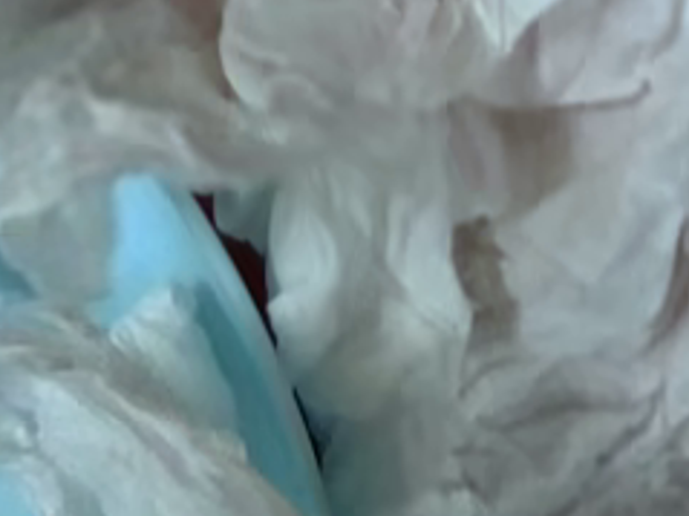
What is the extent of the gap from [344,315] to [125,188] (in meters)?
0.027

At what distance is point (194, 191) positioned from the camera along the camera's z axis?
0.320 ft

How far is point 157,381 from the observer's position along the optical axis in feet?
0.311

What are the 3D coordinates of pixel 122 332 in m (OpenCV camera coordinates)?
(-0.023, 0.008, 0.098)

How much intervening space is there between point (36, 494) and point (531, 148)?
0.220 feet

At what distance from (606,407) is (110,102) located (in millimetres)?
58

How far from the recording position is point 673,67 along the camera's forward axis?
3.59 inches

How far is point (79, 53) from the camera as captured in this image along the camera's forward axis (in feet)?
0.303

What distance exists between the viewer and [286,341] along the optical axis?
9.8 cm

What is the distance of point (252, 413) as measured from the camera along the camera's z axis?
0.318 ft

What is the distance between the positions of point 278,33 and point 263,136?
0.033 ft

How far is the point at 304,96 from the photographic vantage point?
9.1cm

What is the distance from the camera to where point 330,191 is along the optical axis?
9.5cm

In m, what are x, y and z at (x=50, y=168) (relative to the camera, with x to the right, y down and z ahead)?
(-0.029, -0.009, 0.093)

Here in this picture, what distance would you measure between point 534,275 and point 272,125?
3.0 cm

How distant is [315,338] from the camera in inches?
3.81

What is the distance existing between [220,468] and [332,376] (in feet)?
0.057

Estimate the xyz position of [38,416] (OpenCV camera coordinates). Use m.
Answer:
(-0.032, 0.017, 0.098)
